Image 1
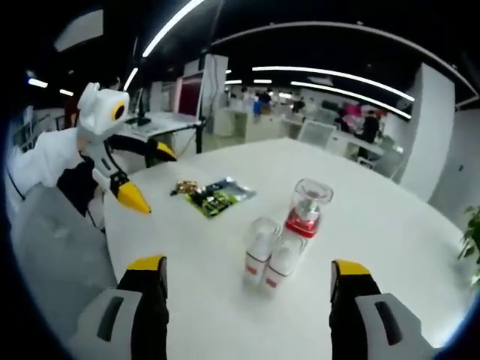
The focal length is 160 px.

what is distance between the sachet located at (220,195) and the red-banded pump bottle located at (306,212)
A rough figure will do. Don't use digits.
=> Twenty-nine centimetres.
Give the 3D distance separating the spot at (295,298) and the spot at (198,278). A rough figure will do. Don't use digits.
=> Fifteen centimetres.
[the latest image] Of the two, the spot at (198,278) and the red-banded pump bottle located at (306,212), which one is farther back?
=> The spot at (198,278).
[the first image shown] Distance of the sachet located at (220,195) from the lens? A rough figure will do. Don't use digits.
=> Forty-one centimetres.
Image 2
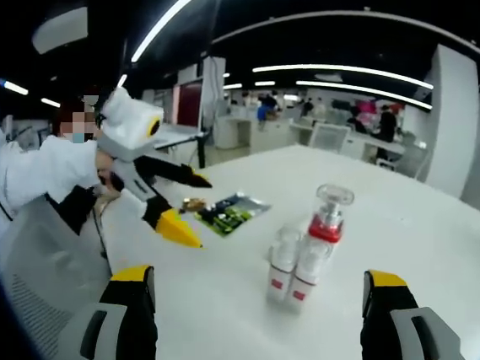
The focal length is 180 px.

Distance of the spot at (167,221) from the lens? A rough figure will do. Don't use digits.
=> Fifteen centimetres.
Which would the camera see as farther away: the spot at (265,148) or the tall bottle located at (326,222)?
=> The spot at (265,148).
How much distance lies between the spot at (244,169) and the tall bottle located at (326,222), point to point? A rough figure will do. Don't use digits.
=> Fifty-five centimetres.
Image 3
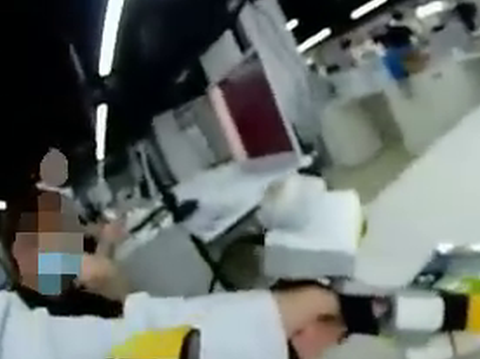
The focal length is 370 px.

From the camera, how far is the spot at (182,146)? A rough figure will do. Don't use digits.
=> Four hundred eighty-four centimetres.
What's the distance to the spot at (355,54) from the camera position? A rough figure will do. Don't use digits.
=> Four hundred fifty-one centimetres.
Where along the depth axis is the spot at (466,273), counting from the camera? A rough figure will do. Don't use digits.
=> Thirty-three centimetres.
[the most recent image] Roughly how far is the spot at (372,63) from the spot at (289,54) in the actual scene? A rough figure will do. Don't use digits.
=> One hundred fifty-six centimetres.
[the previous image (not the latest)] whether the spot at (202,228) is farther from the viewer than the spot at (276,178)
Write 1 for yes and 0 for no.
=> 0
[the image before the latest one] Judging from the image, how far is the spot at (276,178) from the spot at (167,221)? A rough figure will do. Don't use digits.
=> Fifty-one centimetres.
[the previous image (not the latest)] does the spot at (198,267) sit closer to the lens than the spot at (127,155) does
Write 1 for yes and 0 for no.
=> 0
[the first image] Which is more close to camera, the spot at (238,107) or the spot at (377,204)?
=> The spot at (377,204).
